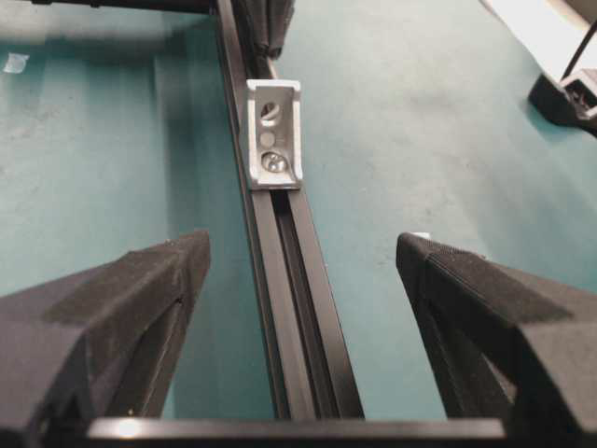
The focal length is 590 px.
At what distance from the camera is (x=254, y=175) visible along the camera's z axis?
20.2 centimetres

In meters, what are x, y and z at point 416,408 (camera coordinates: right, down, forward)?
(0.044, 0.064, 0.201)

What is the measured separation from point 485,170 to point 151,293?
0.735ft

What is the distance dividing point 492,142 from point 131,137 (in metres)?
0.188

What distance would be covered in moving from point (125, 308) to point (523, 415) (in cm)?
7.0

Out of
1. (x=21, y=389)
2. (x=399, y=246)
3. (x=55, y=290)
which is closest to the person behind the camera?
(x=21, y=389)

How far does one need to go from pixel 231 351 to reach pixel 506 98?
0.244 m

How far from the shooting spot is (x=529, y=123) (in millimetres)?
339

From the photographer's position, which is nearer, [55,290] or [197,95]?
[55,290]

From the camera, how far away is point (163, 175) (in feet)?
0.839

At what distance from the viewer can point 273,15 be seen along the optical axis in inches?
9.61

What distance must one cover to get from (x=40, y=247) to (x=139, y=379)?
10.9 cm

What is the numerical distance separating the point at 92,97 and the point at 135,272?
183 mm

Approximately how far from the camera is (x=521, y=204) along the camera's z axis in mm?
287

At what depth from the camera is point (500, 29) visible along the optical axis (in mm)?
417

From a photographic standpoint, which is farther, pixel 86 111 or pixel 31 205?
pixel 86 111

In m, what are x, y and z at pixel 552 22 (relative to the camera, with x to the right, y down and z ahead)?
(0.204, -0.152, 0.454)

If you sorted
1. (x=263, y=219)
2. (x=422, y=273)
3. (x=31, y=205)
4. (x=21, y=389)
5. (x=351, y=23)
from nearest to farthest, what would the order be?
(x=21, y=389), (x=422, y=273), (x=263, y=219), (x=31, y=205), (x=351, y=23)

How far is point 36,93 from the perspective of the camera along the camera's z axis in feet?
0.920

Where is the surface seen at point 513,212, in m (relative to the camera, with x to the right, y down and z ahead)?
(0.108, -0.004, 0.282)

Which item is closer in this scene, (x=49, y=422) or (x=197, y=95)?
(x=49, y=422)

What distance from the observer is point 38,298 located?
111mm

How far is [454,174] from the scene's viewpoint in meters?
0.294
